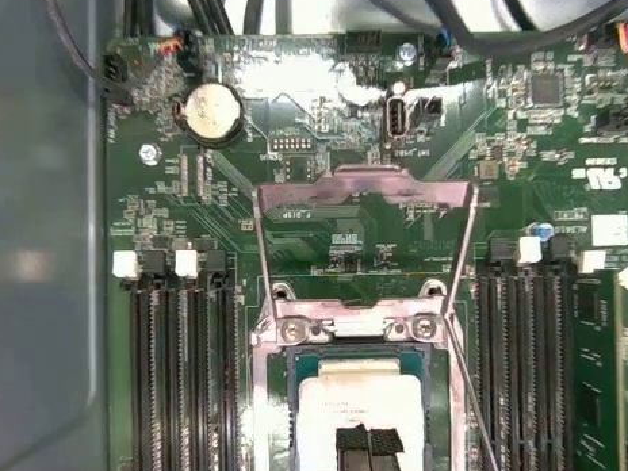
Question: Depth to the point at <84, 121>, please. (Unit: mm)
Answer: Approximately 190 mm.

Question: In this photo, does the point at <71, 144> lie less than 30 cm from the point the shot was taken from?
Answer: Yes.

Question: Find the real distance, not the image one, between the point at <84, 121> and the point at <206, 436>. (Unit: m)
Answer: Approximately 0.120 m.

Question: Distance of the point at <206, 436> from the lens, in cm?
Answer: Approximately 19.3 cm.

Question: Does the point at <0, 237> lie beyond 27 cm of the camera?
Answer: No.

